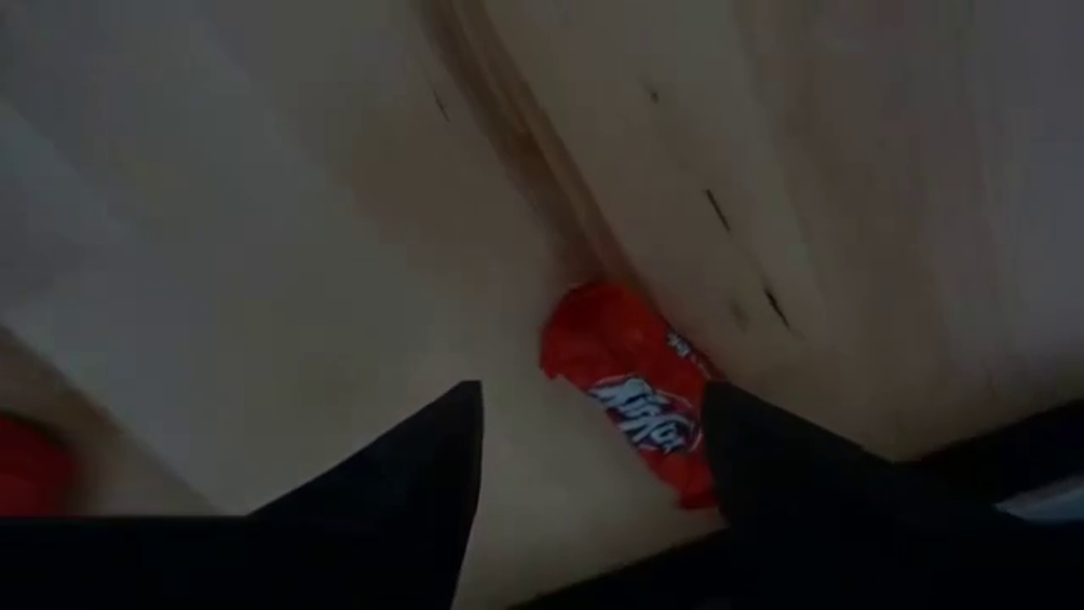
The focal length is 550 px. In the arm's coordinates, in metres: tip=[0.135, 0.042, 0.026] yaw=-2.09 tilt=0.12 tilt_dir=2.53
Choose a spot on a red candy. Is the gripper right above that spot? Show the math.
Red candy: pixel (630, 393)
Going straight down, the gripper lands at: (594, 340)
Gap right in the picture ≈ 0.009 m
Gap up in the picture ≈ -0.014 m
Picture right, in the arm's axes = (cos(yaw), sin(yaw)) = (cos(-2.09), sin(-2.09)) = (-0.496, -0.868)
Picture up, in the arm's axes = (-sin(yaw), cos(yaw)) = (0.868, -0.496)
Move = gap right * picture right + gap up * picture up = 0.009 * (-0.496, -0.868) + (-0.014) * (0.868, -0.496) = (-0.017, -0.001) m
New position = tip + move = (0.135, 0.042) + (-0.017, -0.001) = (0.118, 0.041) m
Length of the move = sqrt((-0.017)^2 + (-0.001)^2) = 0.017 m
Lined up (within 0.02 m)? 0.017 < 0.02, so yes
